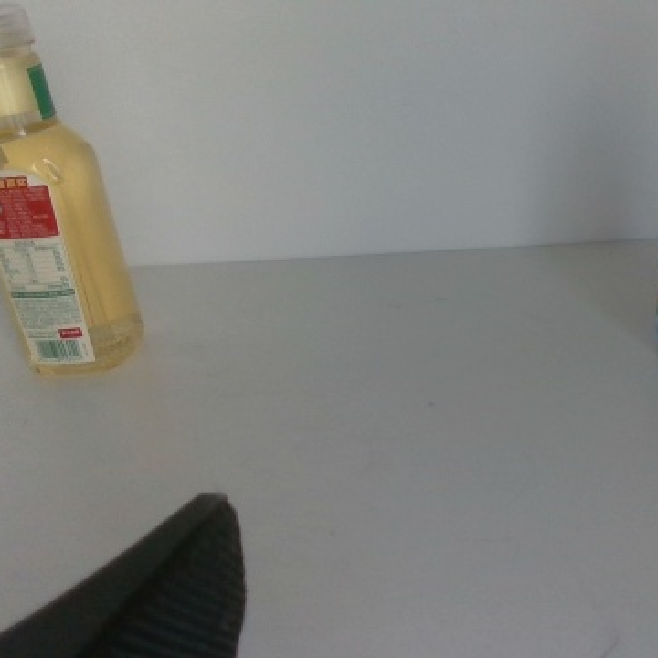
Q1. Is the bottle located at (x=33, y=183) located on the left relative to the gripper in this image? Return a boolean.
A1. True

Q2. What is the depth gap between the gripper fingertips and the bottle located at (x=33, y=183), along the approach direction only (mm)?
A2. I'd say 341 mm.

